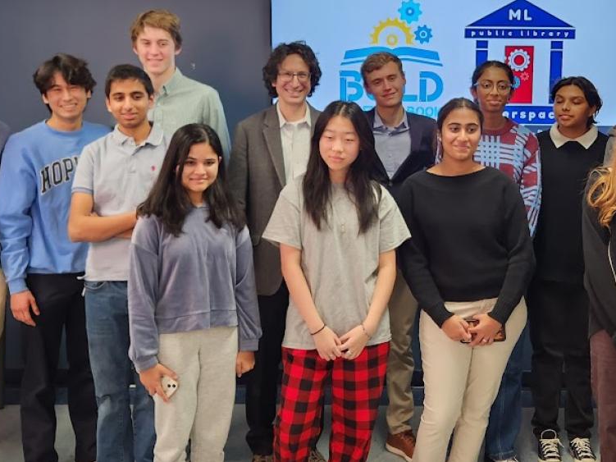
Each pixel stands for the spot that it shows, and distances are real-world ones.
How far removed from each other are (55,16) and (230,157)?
153 centimetres

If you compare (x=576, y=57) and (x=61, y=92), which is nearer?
(x=61, y=92)

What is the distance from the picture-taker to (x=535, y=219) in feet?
10.8

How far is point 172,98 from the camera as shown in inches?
136

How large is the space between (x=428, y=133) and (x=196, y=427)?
131 centimetres

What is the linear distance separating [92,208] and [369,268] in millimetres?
893

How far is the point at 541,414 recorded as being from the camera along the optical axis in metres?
3.56

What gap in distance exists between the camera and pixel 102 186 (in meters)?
3.11

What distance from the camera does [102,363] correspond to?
3185mm

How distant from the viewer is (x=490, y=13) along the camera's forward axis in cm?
419

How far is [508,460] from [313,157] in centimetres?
136

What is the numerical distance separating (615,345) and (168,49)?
6.08 feet

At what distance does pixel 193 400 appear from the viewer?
9.59 ft

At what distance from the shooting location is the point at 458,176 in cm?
296

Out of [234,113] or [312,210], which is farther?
[234,113]

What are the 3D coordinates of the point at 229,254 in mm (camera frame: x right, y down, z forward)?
(-232, 71, 2924)

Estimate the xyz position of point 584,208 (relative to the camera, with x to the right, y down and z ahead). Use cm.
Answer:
(81, -7, 277)

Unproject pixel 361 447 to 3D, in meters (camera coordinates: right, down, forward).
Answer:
(0.17, 0.68, 3.02)

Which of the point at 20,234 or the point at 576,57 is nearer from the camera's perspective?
the point at 20,234

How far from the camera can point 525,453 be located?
3.64 meters

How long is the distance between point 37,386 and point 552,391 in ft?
6.02
